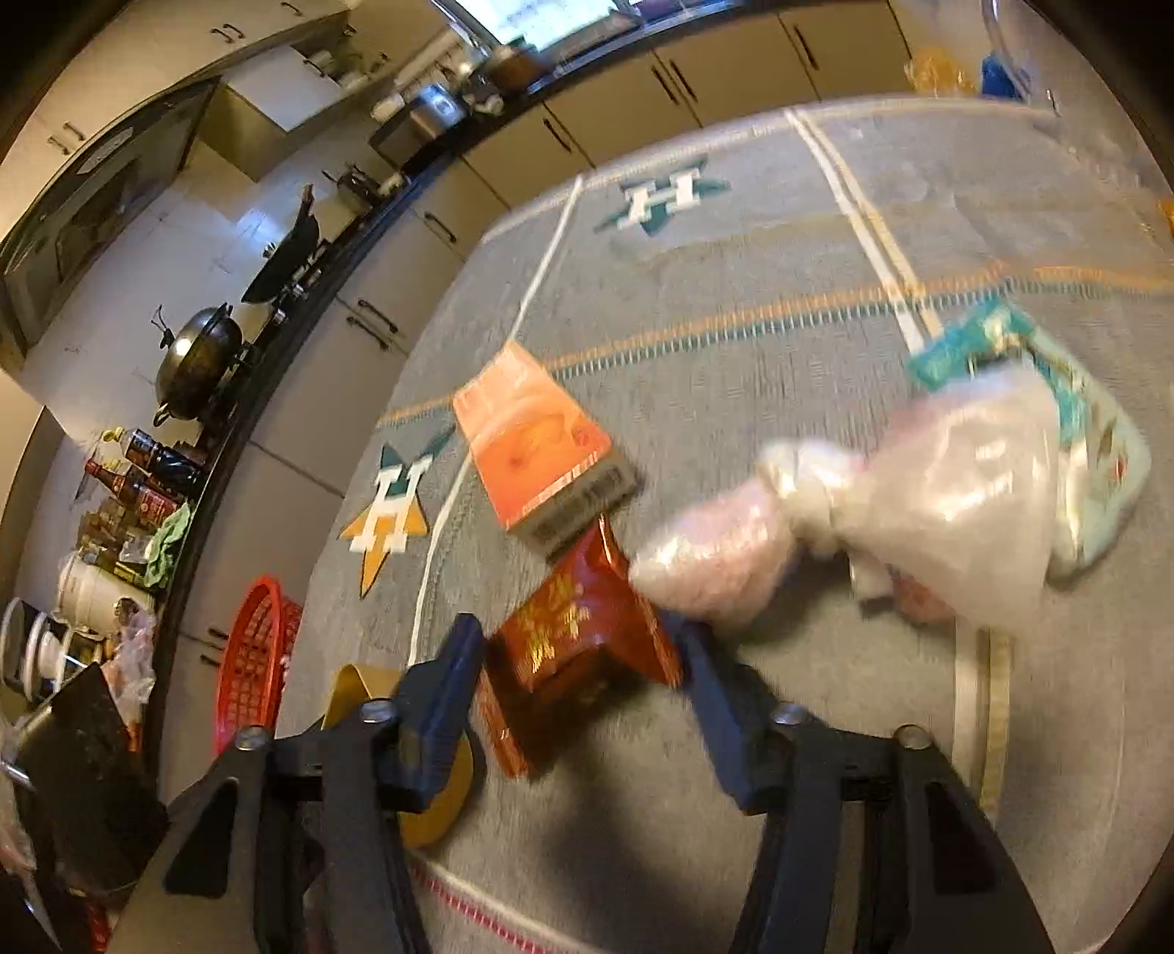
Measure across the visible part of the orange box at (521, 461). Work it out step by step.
True size: about 4.6 cm
Opposite edges: (488, 494), (579, 406)
Size in pixels = sqrt((579 - 488)^2 + (494 - 406)^2) = 127 px
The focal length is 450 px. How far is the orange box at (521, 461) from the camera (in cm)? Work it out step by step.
Depth = focal length * true size / size in pixels = 450 * 4.6 / 127 = 16.3 cm
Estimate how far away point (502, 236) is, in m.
0.37
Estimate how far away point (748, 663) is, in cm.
11.1
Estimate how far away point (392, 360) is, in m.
0.97
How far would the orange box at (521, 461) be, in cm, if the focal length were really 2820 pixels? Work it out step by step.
Depth = focal length * true size / size in pixels = 2820 * 4.6 / 127 = 102.1 cm
